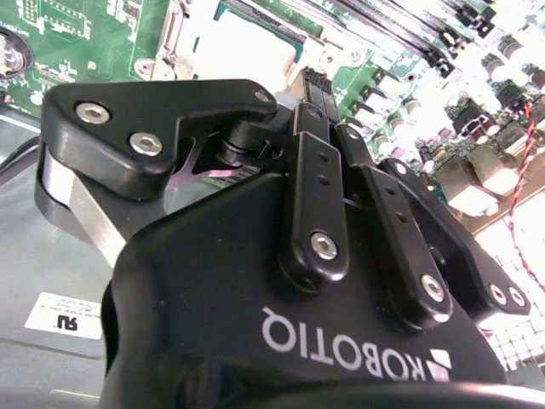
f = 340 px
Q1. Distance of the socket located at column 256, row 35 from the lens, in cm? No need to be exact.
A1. ~16 centimetres

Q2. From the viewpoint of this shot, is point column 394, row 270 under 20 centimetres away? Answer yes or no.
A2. Yes

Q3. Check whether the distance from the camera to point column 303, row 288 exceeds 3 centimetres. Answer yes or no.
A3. Yes

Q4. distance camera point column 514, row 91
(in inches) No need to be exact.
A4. ~7 inches

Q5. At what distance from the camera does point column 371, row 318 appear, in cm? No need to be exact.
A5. ~8 centimetres

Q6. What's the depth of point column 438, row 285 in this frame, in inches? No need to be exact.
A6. ~3 inches

